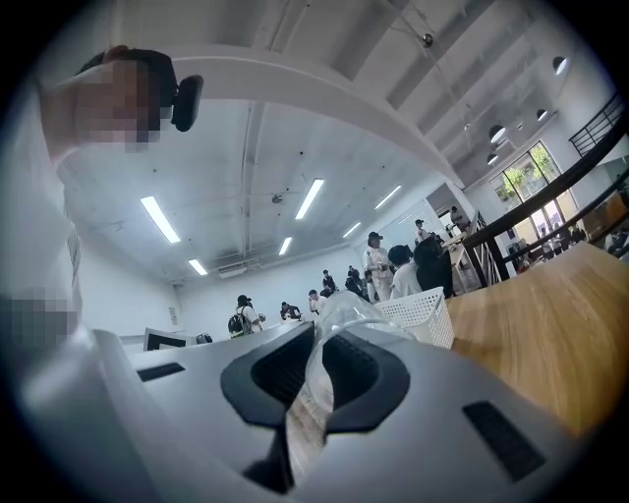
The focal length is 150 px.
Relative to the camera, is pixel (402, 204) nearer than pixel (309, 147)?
Nope.
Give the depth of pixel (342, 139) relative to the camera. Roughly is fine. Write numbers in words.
Two hundred sixty-seven centimetres.
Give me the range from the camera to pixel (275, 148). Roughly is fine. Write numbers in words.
Two hundred twenty-nine centimetres.
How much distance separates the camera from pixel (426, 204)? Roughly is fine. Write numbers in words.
Four hundred twenty centimetres.
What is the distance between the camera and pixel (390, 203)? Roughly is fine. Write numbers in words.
Five hundred sixteen centimetres.
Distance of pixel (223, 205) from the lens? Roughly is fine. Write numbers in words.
Two hundred seventy centimetres.
